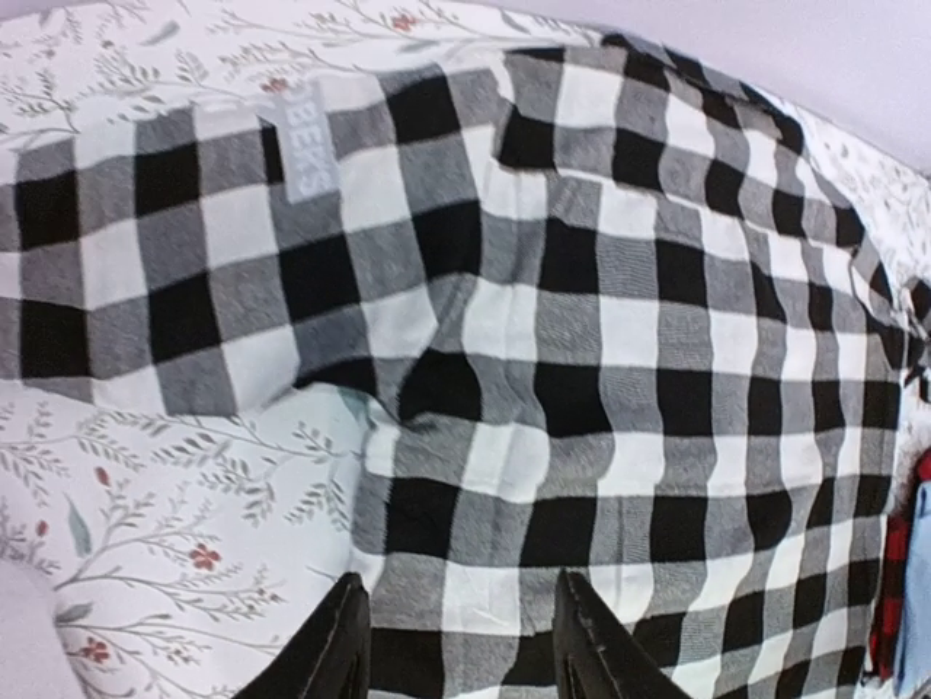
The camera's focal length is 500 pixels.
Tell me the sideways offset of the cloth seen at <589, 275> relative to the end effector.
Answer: Right 7.0cm.
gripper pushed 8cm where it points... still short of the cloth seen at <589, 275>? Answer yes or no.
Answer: Yes.
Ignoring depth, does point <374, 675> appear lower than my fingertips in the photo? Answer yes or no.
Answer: Yes.
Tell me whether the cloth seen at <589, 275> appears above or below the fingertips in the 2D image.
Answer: Above.
